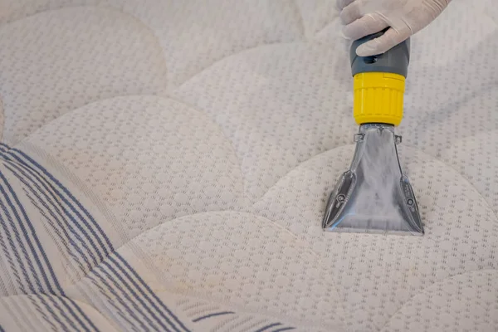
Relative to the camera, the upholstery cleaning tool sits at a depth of 97.1cm.
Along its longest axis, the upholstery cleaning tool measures 22.5cm.
